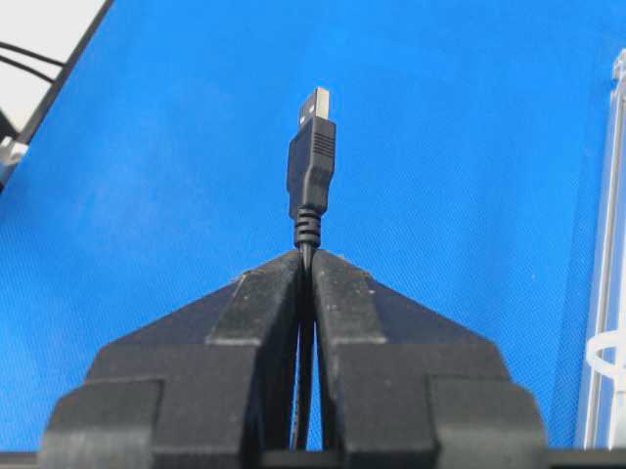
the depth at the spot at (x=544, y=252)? about 26.8 cm
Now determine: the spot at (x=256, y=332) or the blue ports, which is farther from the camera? No blue ports in view, so I can't say.
